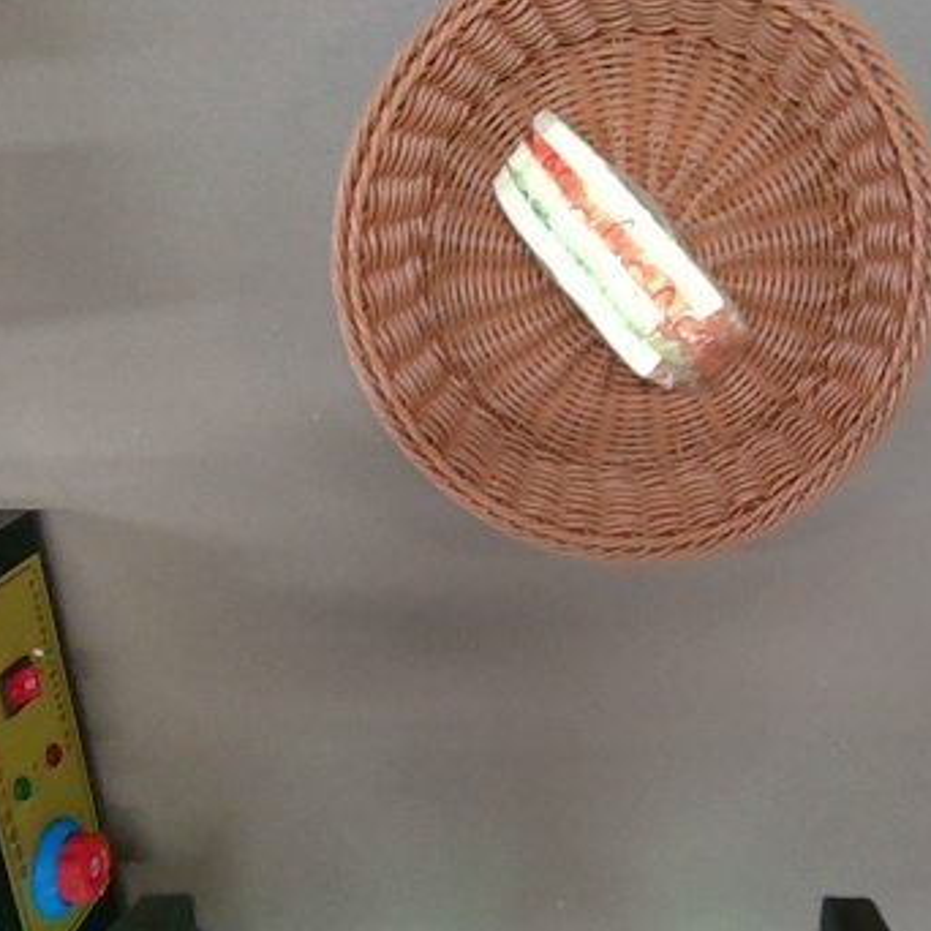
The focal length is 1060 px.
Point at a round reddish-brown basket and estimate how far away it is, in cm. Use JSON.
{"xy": [453, 368], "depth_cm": 56.8}
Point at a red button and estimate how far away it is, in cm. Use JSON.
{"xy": [23, 687], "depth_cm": 58.6}
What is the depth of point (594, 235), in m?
0.47
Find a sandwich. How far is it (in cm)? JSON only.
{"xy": [616, 246], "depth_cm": 46.4}
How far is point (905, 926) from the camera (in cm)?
71.1
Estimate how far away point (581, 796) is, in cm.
67.8
